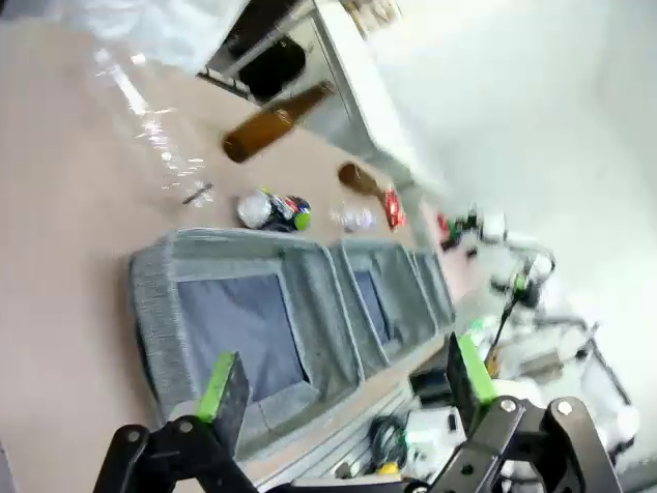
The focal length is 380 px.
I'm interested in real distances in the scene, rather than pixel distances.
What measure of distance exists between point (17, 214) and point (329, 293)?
1.337ft

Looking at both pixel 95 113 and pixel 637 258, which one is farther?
pixel 637 258

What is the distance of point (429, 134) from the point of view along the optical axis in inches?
130.38

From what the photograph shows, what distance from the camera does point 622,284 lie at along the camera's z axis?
9.479ft

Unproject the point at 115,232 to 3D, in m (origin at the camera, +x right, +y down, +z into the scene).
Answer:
(-0.220, -0.015, 0.346)

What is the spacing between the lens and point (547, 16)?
1.780 metres

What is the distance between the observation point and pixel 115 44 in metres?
0.415

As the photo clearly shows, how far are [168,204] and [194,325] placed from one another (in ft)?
0.488

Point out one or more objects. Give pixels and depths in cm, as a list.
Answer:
- black can [275,210]: 52.5 cm
- red can [393,205]: 111.7 cm

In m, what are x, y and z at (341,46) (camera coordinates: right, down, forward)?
(0.059, -0.904, 1.534)

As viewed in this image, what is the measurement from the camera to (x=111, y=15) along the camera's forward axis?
444mm

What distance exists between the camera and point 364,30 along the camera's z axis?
205.1 centimetres

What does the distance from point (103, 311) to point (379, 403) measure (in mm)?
831

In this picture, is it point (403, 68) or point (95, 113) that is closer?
point (95, 113)

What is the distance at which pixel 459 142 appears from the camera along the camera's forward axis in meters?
3.599

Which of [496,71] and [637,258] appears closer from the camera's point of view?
[496,71]

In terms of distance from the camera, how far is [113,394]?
28.0cm

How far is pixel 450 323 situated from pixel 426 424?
0.302 metres
